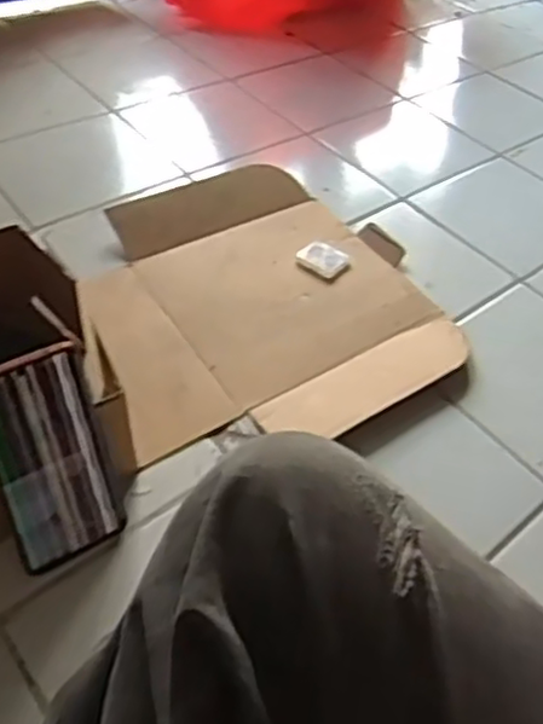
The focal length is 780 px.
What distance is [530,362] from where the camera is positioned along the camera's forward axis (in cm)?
80.2

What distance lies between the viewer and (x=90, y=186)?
1051mm

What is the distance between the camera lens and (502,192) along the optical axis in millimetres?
1009

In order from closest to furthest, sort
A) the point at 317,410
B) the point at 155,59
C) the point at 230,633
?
the point at 230,633 < the point at 317,410 < the point at 155,59

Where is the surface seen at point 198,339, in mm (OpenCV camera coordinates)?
(-70, -27, 809)

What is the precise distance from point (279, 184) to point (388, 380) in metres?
0.343

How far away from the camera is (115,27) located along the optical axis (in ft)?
4.432

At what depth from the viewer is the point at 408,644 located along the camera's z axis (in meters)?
0.407

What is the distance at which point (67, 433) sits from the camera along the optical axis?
632 mm

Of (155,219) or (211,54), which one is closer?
(155,219)

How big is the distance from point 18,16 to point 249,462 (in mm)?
1217

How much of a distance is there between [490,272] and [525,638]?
0.549m

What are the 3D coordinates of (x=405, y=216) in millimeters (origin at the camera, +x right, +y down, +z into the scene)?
(167, -181, 952)

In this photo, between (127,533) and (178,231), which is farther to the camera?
(178,231)

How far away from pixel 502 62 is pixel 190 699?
47.85 inches

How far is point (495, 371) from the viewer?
790mm

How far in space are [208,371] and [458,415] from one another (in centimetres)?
24.4

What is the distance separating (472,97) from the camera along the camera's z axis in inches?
47.31

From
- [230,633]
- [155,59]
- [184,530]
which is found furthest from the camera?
[155,59]

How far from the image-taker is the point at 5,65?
3.946ft

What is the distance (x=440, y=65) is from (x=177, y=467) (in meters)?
1.010

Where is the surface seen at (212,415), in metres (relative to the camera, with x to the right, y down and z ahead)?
(-0.051, 0.044, 0.759)

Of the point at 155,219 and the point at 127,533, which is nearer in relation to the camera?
the point at 127,533
